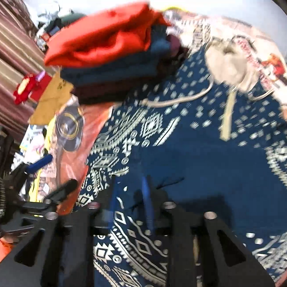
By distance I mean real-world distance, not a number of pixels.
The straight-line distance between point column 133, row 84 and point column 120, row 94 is 40 mm.
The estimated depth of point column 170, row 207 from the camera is 77 mm.
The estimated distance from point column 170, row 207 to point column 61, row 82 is 764 mm.
